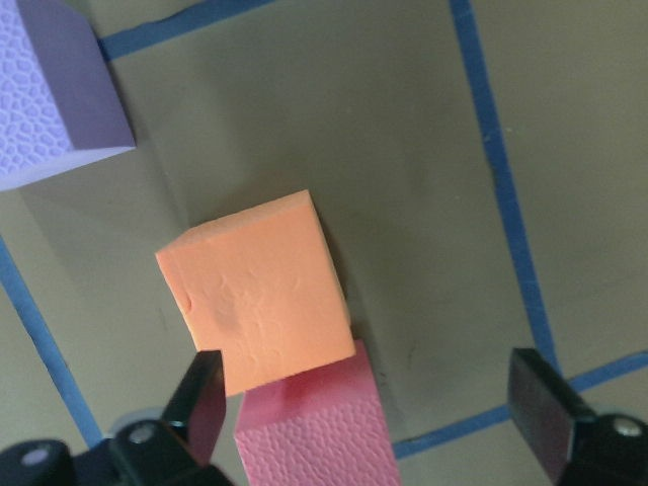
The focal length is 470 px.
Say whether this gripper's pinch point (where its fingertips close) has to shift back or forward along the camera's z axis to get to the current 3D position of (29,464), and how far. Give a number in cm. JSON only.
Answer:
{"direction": "back", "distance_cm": 7.0}

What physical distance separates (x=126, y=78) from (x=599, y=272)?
0.25 metres

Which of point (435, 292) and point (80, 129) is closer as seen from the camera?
point (80, 129)

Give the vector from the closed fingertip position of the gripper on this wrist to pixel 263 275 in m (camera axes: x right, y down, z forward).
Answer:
(-0.036, -0.026, 0.009)

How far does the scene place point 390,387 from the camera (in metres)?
0.25

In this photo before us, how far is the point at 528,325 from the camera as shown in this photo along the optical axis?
24.8 cm

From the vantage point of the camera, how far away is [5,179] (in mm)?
165

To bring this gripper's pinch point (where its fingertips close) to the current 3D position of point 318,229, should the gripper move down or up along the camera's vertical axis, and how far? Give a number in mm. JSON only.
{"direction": "up", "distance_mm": 43}

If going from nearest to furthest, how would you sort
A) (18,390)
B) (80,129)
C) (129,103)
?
(80,129) → (129,103) → (18,390)

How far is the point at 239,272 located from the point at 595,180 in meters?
0.18

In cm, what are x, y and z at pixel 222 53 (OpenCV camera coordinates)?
(-4.9, -8.3, 20.9)

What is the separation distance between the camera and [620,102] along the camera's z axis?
0.23m

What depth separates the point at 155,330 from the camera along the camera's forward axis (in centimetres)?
23.3

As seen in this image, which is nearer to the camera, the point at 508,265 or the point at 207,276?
the point at 207,276

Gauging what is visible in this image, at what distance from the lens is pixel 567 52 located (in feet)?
0.73

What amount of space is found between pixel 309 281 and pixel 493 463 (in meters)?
0.17

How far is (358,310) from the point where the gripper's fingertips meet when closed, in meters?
0.08

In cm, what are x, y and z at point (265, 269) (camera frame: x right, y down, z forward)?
(-2.4, 1.0, 16.7)

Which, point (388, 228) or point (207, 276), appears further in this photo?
point (388, 228)

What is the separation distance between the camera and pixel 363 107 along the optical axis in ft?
0.72

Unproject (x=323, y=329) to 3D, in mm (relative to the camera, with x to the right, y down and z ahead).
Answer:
(-3, 32, 172)

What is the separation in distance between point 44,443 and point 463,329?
197 mm

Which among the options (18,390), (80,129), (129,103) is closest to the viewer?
(80,129)

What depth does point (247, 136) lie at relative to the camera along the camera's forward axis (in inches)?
8.56

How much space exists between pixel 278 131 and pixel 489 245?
0.387 ft

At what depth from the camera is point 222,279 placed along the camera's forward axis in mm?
167

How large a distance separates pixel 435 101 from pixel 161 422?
0.588ft
